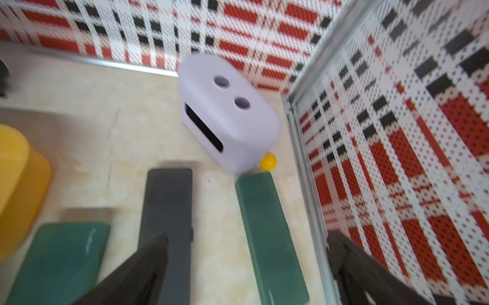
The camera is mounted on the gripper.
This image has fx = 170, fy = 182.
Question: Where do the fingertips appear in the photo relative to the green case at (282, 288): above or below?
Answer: In the photo, the fingertips are above the green case at (282, 288).

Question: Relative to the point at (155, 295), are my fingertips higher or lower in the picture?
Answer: The fingertips are higher in the picture.

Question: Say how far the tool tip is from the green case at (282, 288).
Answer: The fingertips are 22.3 centimetres from the green case at (282, 288).

